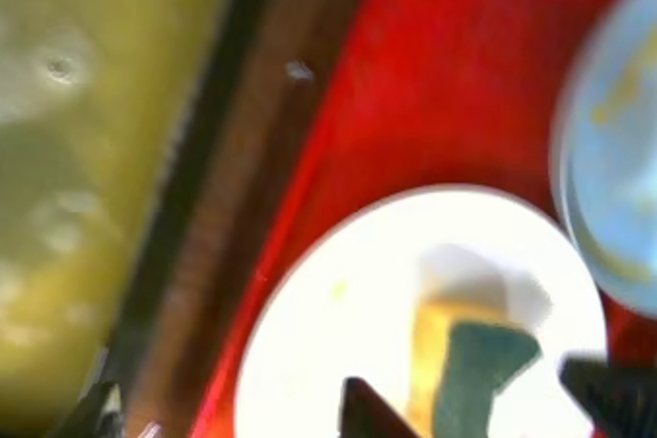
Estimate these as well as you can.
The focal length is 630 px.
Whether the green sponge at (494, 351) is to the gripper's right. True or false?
True
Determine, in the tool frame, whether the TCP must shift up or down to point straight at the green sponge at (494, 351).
down
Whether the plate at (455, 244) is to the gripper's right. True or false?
True
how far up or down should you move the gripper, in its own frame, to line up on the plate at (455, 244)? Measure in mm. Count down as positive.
81
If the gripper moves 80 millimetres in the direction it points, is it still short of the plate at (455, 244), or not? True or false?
True
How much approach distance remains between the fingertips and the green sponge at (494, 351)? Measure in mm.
157
